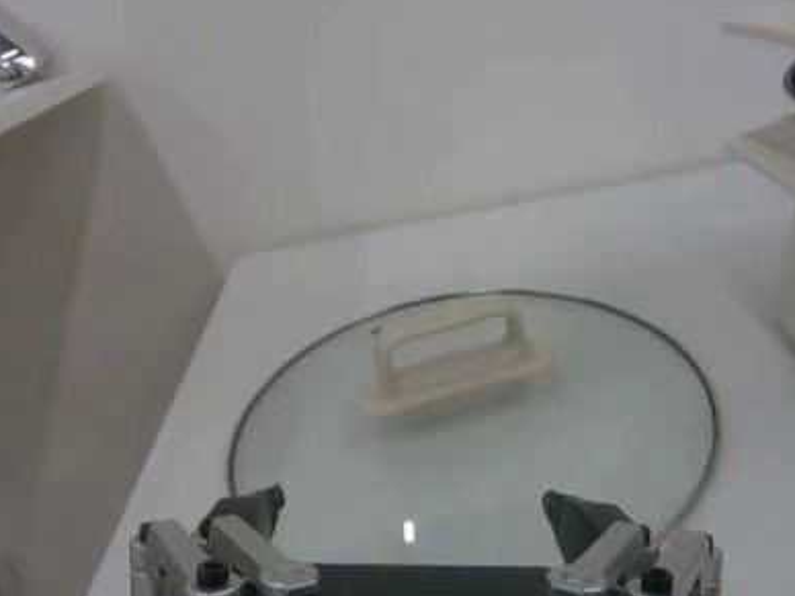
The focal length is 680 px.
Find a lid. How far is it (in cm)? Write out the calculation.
Pixel: (476, 400)
Edges: (238, 428), (718, 428)
Apparent size = 718 - 238 = 480 px
Actual size ≈ 28.2 cm
Distance = focal length × actual size / apparent size = 680 × 28.2 / 480 = 40.0 cm
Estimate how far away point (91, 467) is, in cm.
83.5
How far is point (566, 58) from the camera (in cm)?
60.4
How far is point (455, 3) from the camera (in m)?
0.58
